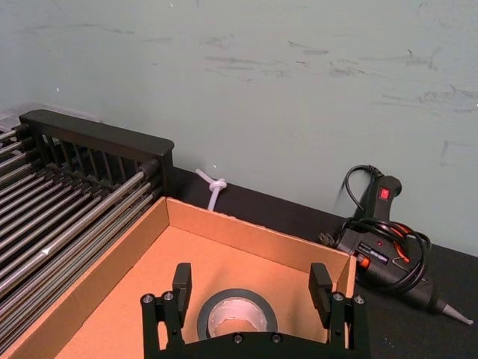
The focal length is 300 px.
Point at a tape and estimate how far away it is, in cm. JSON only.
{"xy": [236, 303], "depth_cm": 23.3}
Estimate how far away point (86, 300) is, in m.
0.24
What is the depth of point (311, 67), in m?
0.29
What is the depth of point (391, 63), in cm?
26.1
